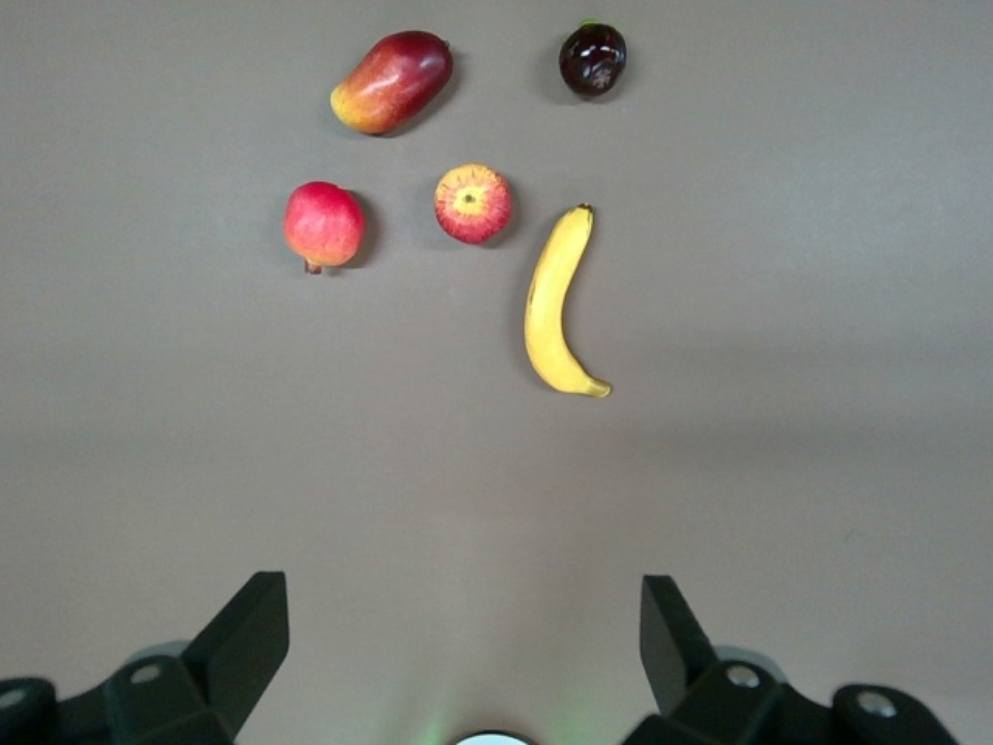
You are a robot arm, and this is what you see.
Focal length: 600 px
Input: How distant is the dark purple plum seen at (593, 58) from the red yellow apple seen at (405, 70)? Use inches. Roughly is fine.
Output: 7 in
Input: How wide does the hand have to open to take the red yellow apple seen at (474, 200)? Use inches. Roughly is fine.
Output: 3 in
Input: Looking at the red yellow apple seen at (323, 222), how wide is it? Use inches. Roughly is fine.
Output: 3 in
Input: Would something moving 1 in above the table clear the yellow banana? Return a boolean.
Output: False
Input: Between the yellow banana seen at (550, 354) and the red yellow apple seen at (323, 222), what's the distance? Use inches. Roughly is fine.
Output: 10 in
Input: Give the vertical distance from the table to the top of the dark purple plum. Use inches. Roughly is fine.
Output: 2 in
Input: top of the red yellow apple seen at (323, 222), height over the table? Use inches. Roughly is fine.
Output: 3 in
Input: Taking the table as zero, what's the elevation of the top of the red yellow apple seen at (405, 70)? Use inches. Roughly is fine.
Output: 2 in
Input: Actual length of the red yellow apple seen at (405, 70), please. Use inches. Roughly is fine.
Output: 5 in
